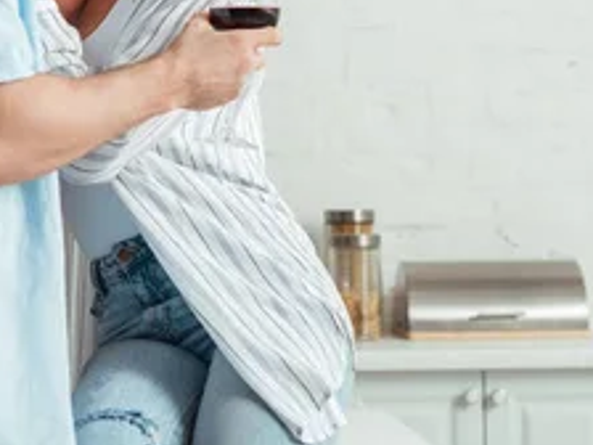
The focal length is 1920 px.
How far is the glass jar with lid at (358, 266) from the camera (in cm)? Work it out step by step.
Opposite edges: (351, 208), (359, 340)
Physical size ≈ 29.3 cm
Size in the image = sqrt((359 - 351)^2 + (340 - 208)^2) = 132 px
Distance = focal length * physical size / size in the image = 1920 * 29.3 / 132 = 426.2 cm
